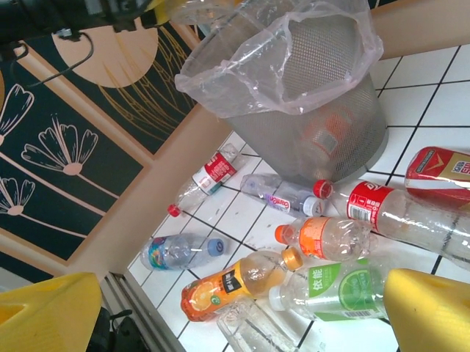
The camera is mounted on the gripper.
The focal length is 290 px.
**teleop check: sideways distance from claw to the gold cap at x=291, y=256, in meters?**
0.076 meters to the right.

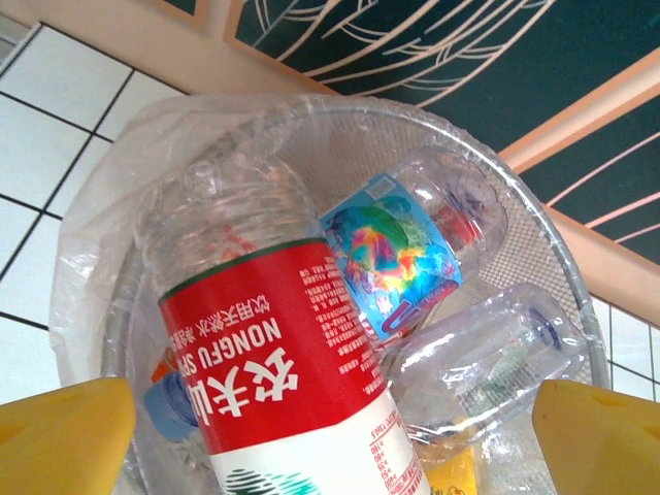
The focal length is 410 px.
**teleop check: sideways distance from claw to the red label at x=275, y=360, in meters?**
0.016 meters to the left.

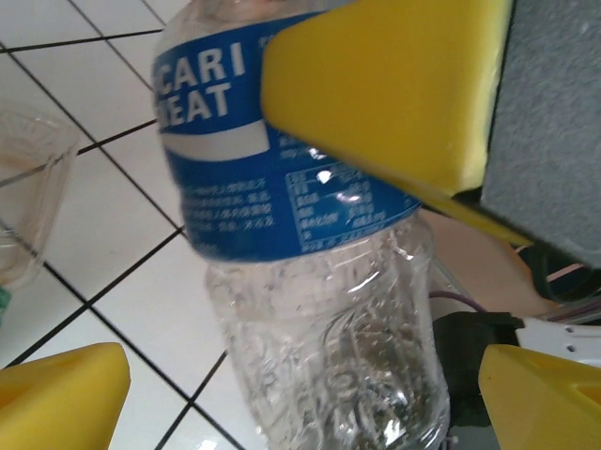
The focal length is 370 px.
**teleop check: sideways distance from claw to the blue-labelled bottle at x=315, y=248, in meters?**
0.002 meters to the right.

